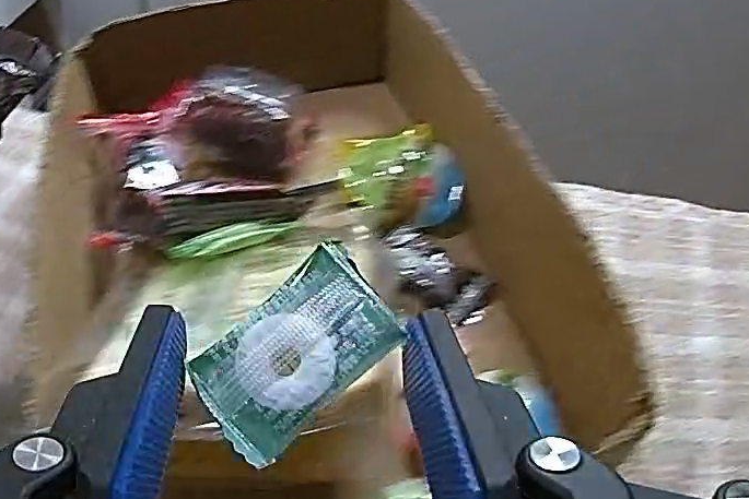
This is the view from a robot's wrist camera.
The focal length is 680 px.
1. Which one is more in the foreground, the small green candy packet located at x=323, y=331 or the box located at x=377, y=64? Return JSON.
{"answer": "small green candy packet"}
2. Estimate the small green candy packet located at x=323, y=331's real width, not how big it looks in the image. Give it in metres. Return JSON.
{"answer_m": 0.022}
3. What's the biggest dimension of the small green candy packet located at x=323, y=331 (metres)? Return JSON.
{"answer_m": 0.037}
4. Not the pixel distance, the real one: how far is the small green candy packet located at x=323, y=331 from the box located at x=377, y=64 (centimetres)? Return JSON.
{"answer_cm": 25.8}
